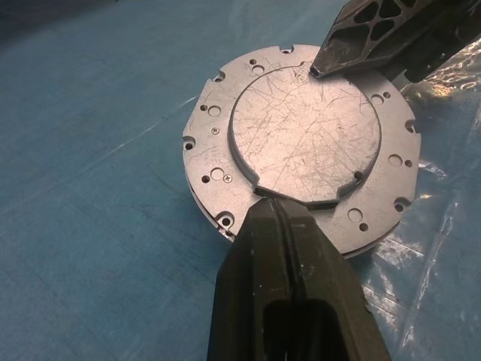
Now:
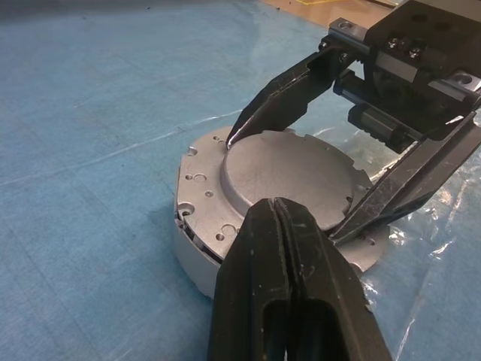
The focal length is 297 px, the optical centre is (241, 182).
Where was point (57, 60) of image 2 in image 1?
[37, 80]
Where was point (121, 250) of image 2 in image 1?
[122, 253]
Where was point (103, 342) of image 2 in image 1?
[117, 344]
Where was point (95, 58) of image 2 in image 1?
[72, 67]
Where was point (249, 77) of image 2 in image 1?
[228, 44]
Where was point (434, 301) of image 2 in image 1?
[458, 237]
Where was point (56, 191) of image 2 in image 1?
[54, 209]
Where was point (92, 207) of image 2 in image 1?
[89, 216]
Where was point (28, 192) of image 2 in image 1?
[30, 216]
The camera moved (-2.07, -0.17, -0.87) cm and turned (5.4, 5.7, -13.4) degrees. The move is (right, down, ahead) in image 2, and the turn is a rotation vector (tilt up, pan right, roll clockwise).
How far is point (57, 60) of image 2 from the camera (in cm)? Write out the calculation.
Match in image 1: (37, 80)
Lens distortion: small
Without the rotation = (37, 80) rotated by (-5.4, -5.7, 13.4) degrees = (27, 55)
Disparity in x = 27 - 57 = -30 px
Pixels from centre = 27 - 241 = -214 px
Depth = (focal length * move right - pixels from centre * move ahead) / disparity = (297 * (-2.07) - (-214) * (-0.87)) / (-30) = (-614.79 - 186.18) / (-30) = -800.97 / (-30) = 26.7 cm
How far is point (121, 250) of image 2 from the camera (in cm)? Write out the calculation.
Match in image 1: (122, 253)
Lens distortion: small
Without the rotation = (122, 253) rotated by (-5.4, -5.7, 13.4) degrees = (65, 252)
Disparity in x = 65 - 121 = -56 px
Pixels from centre = 65 - 241 = -176 px
Depth = (focal length * move right - pixels from centre * move ahead) / disparity = (297 * (-2.07) - (-176) * (-0.87)) / (-56) = (-614.79 - 153.12) / (-56) = -767.91 / (-56) = 13.7 cm
